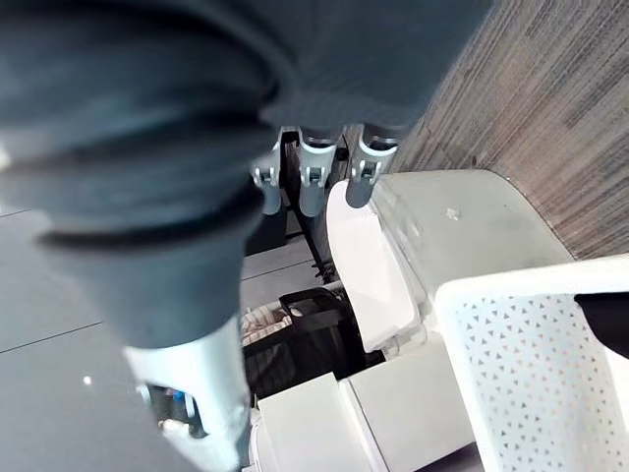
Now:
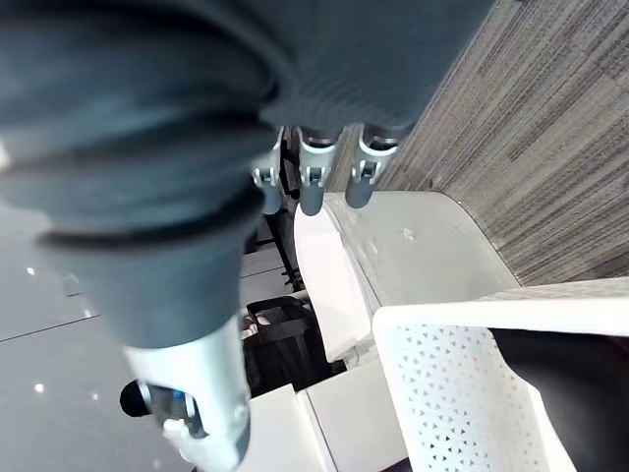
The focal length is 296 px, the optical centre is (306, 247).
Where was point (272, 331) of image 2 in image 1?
[306, 323]
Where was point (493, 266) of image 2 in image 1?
[549, 246]
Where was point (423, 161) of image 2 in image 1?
[464, 137]
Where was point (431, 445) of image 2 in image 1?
[503, 433]
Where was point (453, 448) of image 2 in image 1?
[527, 436]
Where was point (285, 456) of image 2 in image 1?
[331, 443]
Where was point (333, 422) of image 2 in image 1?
[379, 410]
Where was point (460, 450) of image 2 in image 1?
[534, 439]
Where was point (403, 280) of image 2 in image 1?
[448, 264]
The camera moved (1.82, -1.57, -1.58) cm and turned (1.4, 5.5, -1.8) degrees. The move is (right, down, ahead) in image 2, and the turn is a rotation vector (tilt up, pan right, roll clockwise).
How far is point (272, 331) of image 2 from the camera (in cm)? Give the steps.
Same point in image 1: (306, 323)
Lens distortion: small
Without the rotation = (306, 323) rotated by (-1.4, -5.5, 1.8) degrees = (275, 331)
Disparity in x = 275 − 272 = 3 px, too small to triangulate
Depth by eye ≈ 111.3 cm
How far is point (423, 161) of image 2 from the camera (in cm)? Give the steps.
Same point in image 1: (464, 137)
Lens distortion: small
Without the rotation = (464, 137) rotated by (-1.4, -5.5, 1.8) degrees = (431, 154)
Disparity in x = 431 − 423 = 8 px, too small to triangulate
Depth by eye ≈ 89.8 cm
